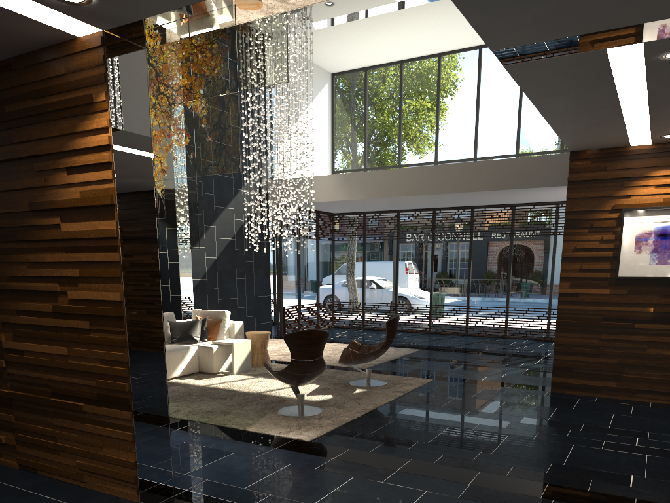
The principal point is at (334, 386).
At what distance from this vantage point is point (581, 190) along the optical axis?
253 inches

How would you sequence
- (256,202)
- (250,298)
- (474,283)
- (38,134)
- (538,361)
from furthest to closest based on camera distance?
1. (474,283)
2. (250,298)
3. (256,202)
4. (538,361)
5. (38,134)

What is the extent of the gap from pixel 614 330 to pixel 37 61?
238 inches

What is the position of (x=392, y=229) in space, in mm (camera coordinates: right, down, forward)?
(1342, -3649, 13075)

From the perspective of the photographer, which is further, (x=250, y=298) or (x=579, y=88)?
(x=250, y=298)

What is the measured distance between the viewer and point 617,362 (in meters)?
6.55

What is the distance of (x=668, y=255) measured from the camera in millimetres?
6109

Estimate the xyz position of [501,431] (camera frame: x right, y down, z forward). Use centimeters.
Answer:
(157, 42, 532)

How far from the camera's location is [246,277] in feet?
36.9

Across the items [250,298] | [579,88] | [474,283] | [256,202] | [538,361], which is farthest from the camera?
[474,283]

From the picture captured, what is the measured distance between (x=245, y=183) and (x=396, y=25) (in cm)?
420

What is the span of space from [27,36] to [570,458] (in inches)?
184

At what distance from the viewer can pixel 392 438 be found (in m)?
5.10

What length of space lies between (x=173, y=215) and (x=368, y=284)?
9306 millimetres

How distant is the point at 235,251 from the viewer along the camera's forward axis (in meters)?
10.9

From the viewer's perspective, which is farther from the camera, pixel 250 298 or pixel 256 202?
pixel 250 298

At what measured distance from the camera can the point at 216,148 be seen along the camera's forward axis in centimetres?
439

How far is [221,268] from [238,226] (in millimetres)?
949

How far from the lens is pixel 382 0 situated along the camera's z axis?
9592 mm

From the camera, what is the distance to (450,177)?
1001cm

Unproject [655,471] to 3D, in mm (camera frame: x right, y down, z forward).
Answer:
(2435, 637, 4280)

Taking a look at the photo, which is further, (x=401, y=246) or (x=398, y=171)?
(x=401, y=246)

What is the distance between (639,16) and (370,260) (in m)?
10.7
